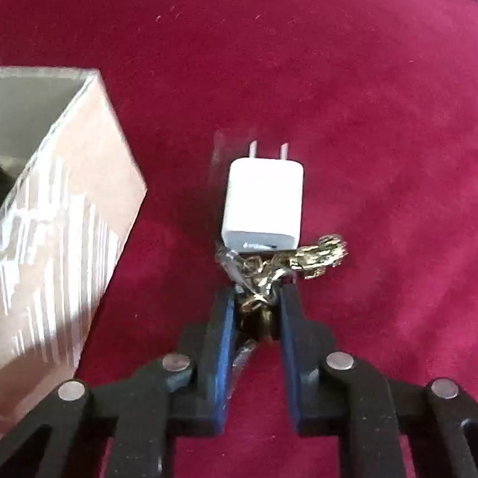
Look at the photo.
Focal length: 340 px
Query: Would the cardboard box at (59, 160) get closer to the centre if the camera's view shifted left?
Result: yes
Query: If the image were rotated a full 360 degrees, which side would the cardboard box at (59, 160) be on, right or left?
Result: left
